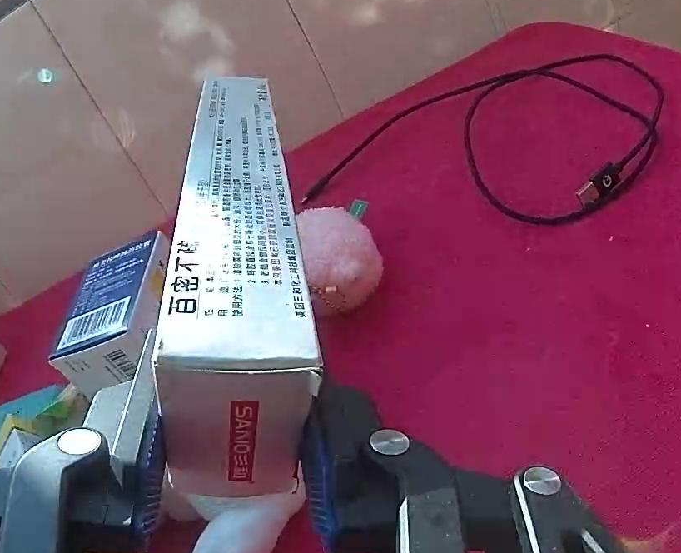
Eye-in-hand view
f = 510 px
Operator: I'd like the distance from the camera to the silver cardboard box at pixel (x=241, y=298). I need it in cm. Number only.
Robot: 9.6
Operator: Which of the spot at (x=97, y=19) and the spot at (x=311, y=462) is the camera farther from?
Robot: spot at (x=97, y=19)
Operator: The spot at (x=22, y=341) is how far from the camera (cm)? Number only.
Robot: 41.0
